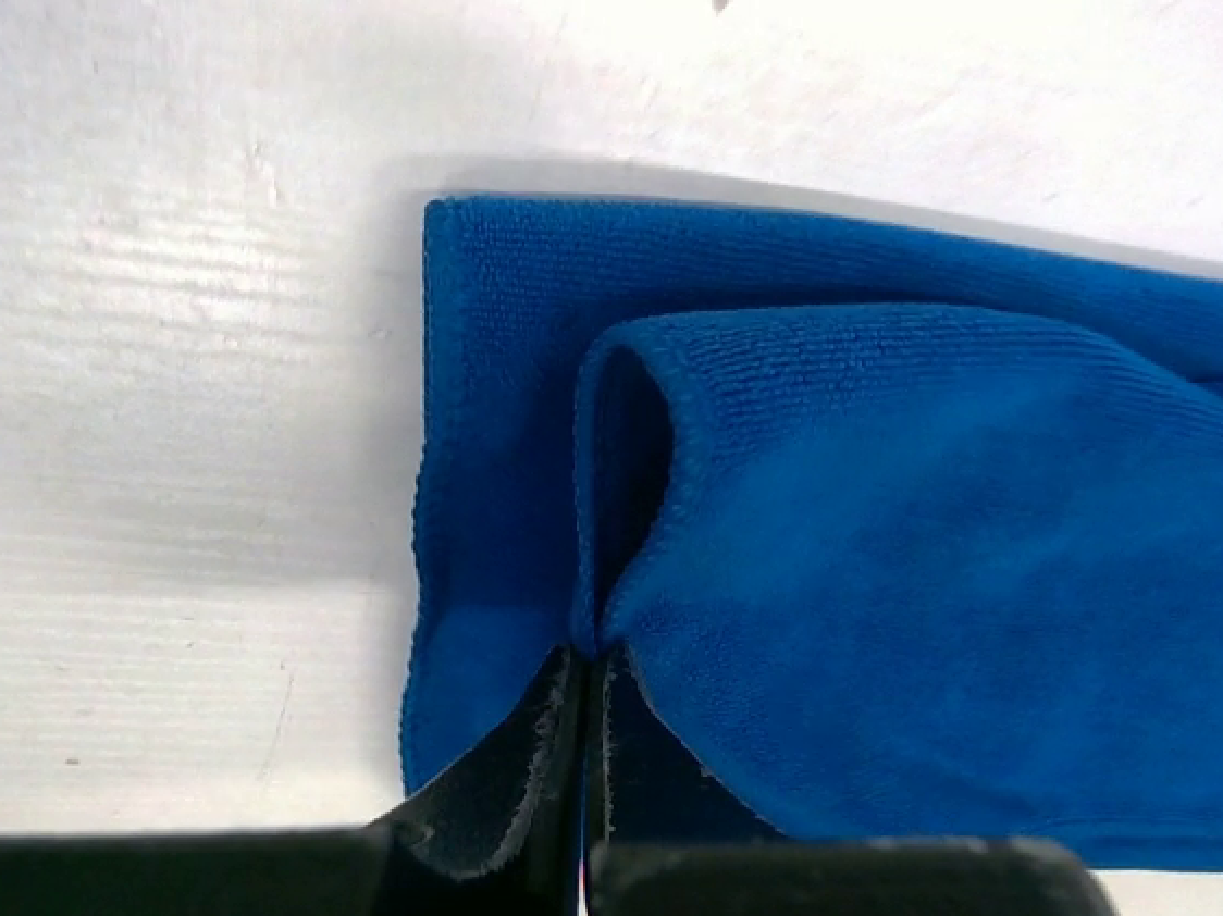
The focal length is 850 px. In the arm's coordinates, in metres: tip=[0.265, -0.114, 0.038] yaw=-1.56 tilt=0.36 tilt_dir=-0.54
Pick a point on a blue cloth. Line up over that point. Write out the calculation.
Blue cloth: pixel (941, 525)
Where the gripper would land: (585, 608)
Offset right in the picture: about 0.073 m
Offset up in the picture: about 0.008 m
Picture right, in the arm's axes = (cos(yaw), sin(yaw)) = (cos(-1.56), sin(-1.56)) = (0.011, -1.000)
Picture up, in the arm's axes = (-sin(yaw), cos(yaw)) = (1.000, 0.011)
Move = offset right * picture right + offset up * picture up = 0.073 * (0.011, -1.000) + 0.008 * (1.000, 0.011) = (0.009, -0.073) m
Target = tip + move = (0.265, -0.114) + (0.009, -0.073) = (0.274, -0.187) m
Length of the move = sqrt(0.009^2 + (-0.073)^2) = 0.074 m
Lined up to begin with (within 0.02 m)? 0.074 >= 0.02, so no
